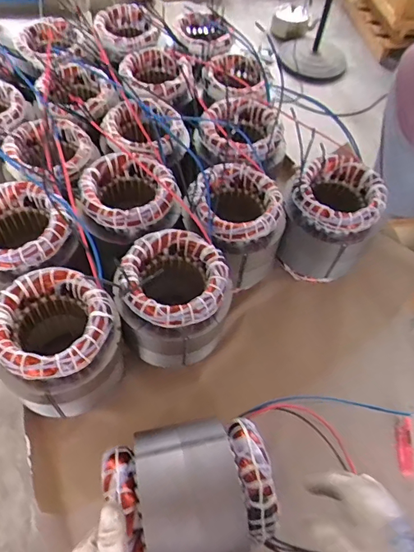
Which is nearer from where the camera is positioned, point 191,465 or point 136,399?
point 191,465

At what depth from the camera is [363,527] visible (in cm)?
38.0

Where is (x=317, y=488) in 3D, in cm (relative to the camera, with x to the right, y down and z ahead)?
(11.3, 21.8, 43.3)

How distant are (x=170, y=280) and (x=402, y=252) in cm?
42.0

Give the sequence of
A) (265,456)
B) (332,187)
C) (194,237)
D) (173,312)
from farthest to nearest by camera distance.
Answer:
(332,187) → (194,237) → (173,312) → (265,456)

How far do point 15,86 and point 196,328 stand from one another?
0.54 meters

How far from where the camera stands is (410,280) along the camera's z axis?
0.75 m

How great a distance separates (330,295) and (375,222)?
15.7 centimetres

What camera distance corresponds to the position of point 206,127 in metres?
0.69

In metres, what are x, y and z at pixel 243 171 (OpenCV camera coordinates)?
(0.056, -0.161, 0.649)

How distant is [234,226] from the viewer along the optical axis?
0.58 m

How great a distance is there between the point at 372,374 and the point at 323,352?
0.09 m

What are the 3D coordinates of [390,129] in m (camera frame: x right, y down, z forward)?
(0.535, -0.426, 1.229)

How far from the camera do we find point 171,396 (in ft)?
2.07

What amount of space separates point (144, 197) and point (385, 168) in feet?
3.33

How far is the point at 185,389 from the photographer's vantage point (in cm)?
63.5

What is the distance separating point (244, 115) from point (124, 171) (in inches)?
9.71

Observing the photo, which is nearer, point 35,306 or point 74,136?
point 35,306

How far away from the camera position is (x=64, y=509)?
1.752ft

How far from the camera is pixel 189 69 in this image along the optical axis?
2.669 feet

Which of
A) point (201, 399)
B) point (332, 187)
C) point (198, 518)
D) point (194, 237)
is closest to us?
point (198, 518)

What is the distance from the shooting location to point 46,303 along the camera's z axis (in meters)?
0.54

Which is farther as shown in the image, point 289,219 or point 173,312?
point 289,219
